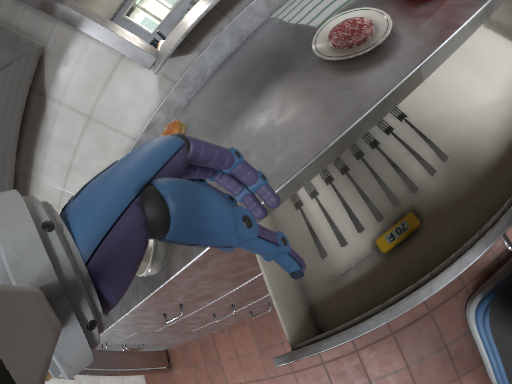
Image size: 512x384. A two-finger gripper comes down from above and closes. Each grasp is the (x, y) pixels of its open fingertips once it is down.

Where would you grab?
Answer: [[378, 226], [399, 257]]

